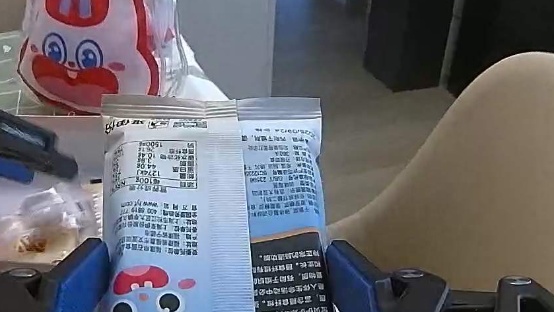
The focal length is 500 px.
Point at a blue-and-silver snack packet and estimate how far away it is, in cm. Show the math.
Pixel: (214, 223)
Opposite edges: (105, 240), (323, 242)
Size in pixels = √((323 − 105)² + (242 − 240)²) = 218 px
Actual size ≈ 6.1 cm
Distance = focal length × actual size ÷ size in pixels = 500 × 6.1 ÷ 218 = 14.0 cm
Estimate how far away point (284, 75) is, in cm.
248.3
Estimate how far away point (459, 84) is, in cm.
224.5
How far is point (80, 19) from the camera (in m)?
0.537
